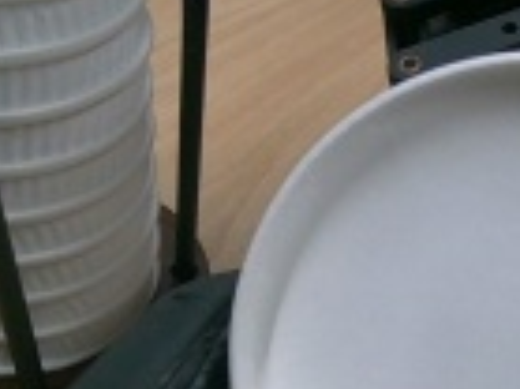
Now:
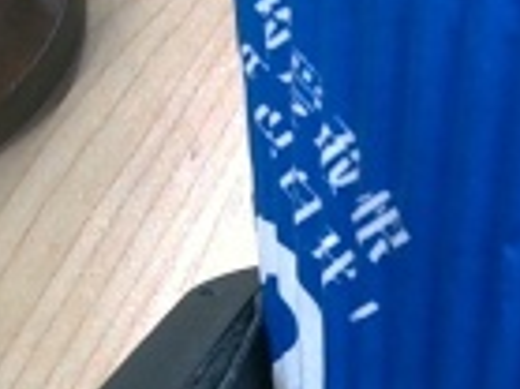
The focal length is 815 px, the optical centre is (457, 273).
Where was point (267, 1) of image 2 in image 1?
moved
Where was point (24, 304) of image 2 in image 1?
out of view
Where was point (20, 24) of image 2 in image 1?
hidden
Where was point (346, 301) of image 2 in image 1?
moved
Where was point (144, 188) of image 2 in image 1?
out of view
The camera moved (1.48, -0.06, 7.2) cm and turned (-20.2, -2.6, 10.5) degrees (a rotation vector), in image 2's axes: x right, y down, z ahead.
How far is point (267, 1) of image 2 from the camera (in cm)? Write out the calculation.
Same point in image 1: it moved, so can't triangulate
Depth: about 6.0 cm
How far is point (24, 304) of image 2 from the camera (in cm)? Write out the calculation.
Same point in image 1: out of view, so can't triangulate
Depth: about 16.4 cm
